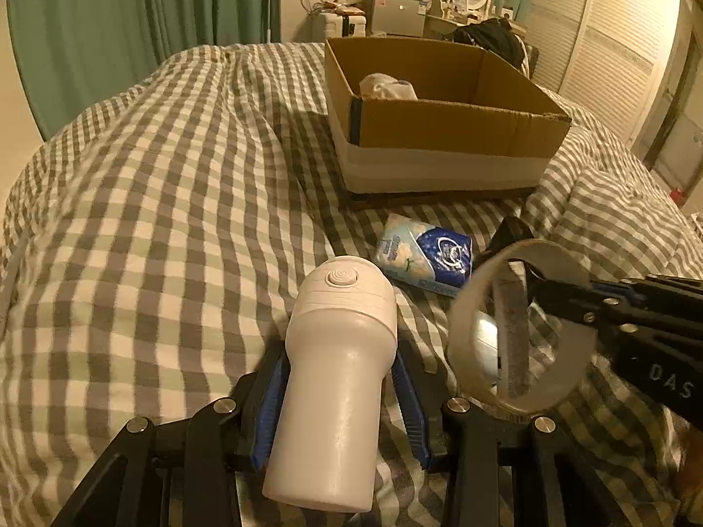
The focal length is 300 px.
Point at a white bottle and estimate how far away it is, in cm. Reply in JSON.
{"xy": [334, 383], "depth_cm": 8.5}
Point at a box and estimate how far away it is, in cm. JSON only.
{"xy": [444, 134], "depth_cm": 20.2}
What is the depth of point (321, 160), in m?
0.29
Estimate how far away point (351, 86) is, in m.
0.32
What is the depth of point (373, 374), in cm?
9.3
